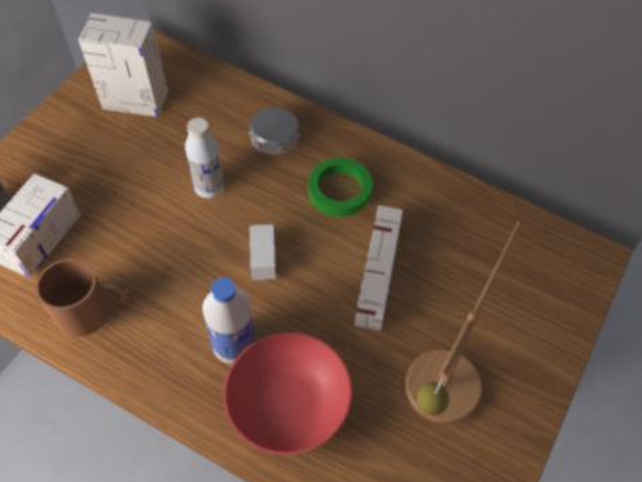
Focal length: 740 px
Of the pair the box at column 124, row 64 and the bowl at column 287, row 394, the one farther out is the box.
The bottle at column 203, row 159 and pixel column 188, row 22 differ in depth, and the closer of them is the bottle at column 203, row 159.
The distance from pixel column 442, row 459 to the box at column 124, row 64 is 79.5 cm.
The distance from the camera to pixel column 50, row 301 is 109.4 cm.
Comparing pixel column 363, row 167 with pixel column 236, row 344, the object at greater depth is pixel column 363, row 167.
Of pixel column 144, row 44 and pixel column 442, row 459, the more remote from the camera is pixel column 144, row 44.
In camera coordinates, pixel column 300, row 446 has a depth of 98.7 cm.
